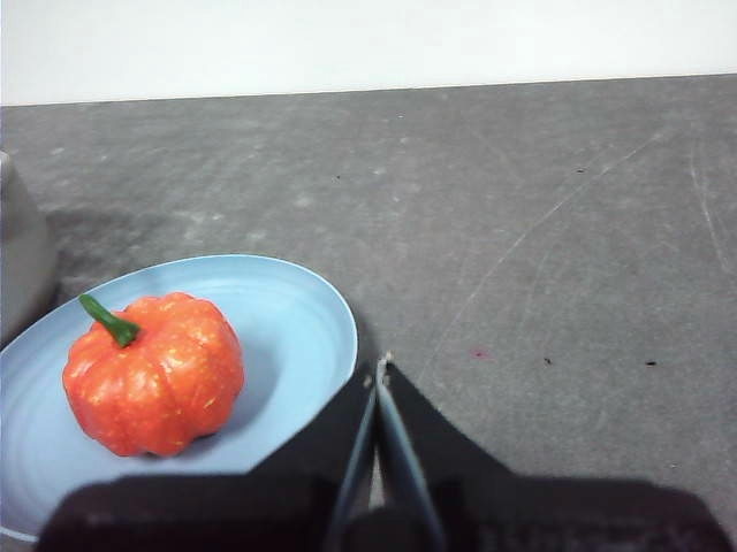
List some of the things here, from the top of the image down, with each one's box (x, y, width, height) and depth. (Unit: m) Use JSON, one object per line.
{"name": "gray pot", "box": [0, 152, 58, 194], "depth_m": 0.311}
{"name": "light blue plate", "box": [0, 255, 357, 285], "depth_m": 0.316}
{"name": "orange pumpkin", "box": [62, 292, 182, 163], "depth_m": 0.226}

